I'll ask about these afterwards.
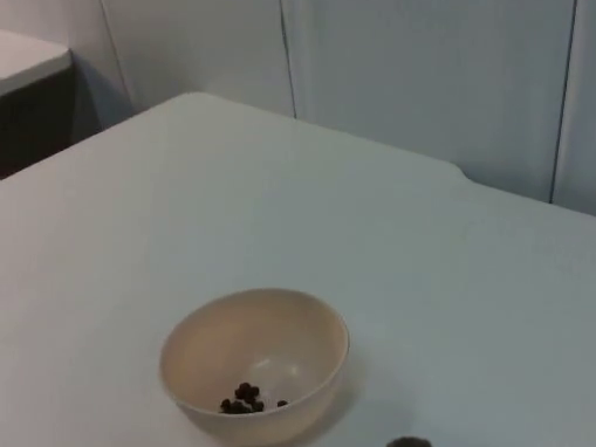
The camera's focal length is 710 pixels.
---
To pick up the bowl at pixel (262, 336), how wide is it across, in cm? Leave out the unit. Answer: 14.1
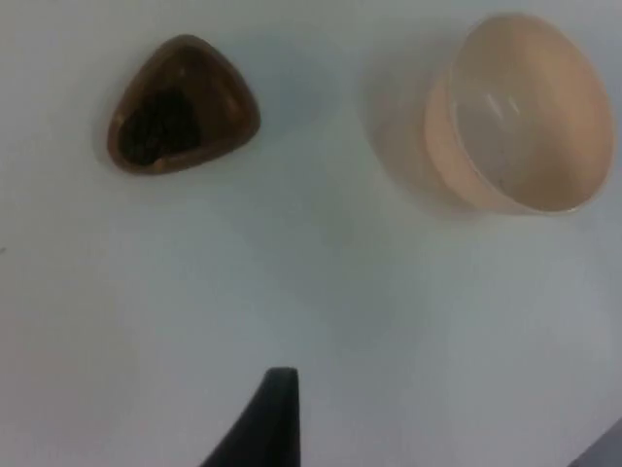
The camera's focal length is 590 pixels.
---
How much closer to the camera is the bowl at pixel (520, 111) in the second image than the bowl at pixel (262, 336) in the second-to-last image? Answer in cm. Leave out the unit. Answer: 13.1
